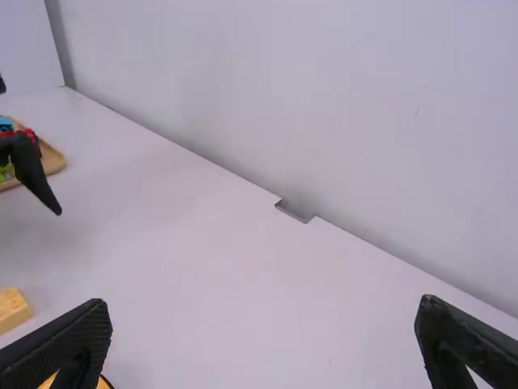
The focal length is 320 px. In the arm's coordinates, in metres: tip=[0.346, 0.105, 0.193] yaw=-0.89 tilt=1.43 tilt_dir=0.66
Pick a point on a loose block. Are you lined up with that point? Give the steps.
Loose block: at (12, 308)
Going straight down, the gripper lands: below the picture
Error right in the picture: about -0.226 m
Error up in the picture: about 0.138 m
Picture right, in the arm's axes = (cos(yaw), sin(yaw)) = (cos(-0.89), sin(-0.89)) = (0.629, -0.777)
Picture up, in the arm's axes = (-sin(yaw), cos(yaw)) = (0.777, 0.629)
Move = error right * picture right + error up * picture up = -0.226 * (0.629, -0.777) + 0.138 * (0.777, 0.629) = (-0.035, 0.262) m
Target = tip + move = (0.346, 0.105) + (-0.035, 0.262) = (0.311, 0.367) m
Distance to move = sqrt((-0.035)^2 + 0.262^2) = 0.264 m
Lined up (within 0.02 m)? 0.264 >= 0.02, so no
